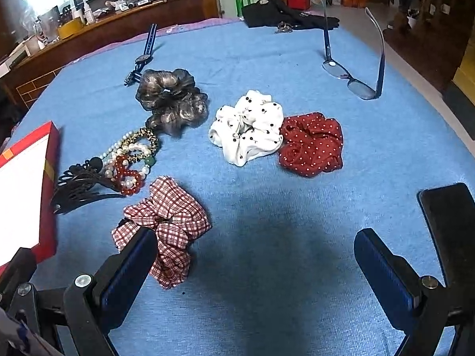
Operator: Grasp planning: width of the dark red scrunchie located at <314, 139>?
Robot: 6.0 cm
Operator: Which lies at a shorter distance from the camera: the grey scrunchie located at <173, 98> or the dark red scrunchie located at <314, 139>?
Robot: the dark red scrunchie
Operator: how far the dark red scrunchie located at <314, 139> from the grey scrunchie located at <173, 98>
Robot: 19.5 cm
